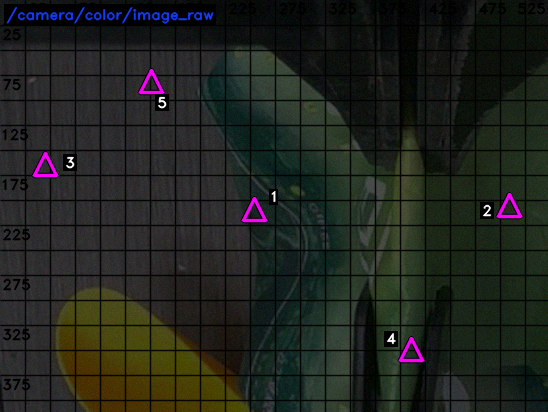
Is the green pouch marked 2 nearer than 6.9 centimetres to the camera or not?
no

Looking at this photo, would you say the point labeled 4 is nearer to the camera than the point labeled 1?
yes

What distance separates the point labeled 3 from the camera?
41.1 centimetres

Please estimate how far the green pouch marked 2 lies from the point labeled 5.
25.1 centimetres

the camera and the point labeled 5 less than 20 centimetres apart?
no

